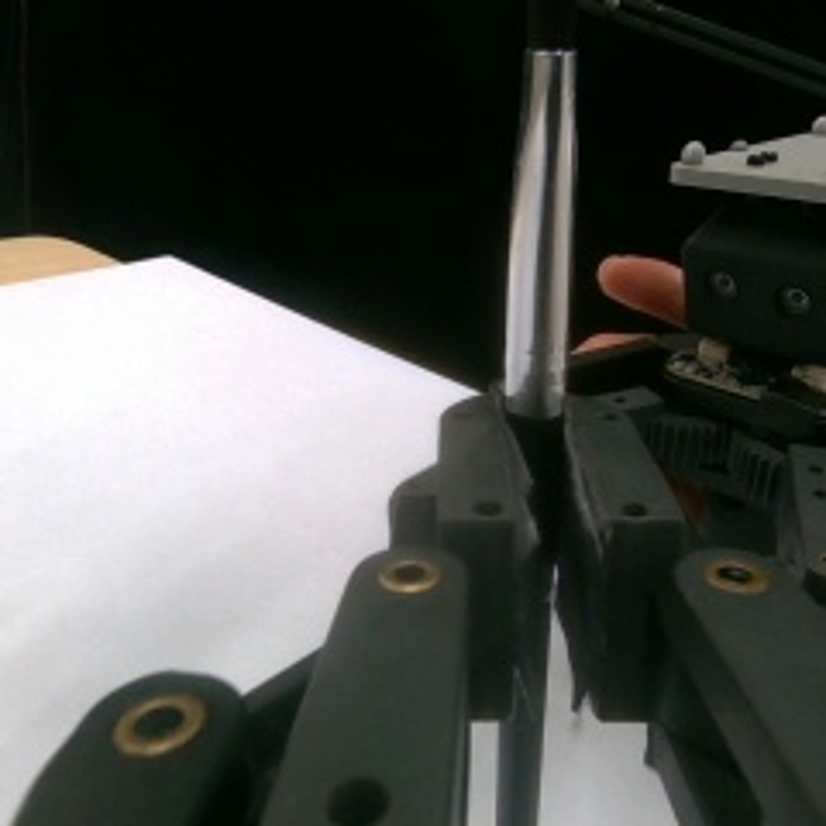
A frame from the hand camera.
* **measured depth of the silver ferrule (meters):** 0.091
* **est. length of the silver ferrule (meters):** 0.044
